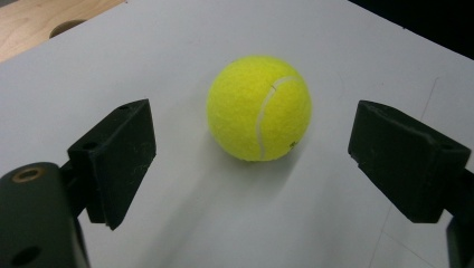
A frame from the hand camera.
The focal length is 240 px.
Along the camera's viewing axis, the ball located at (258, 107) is five inches out.
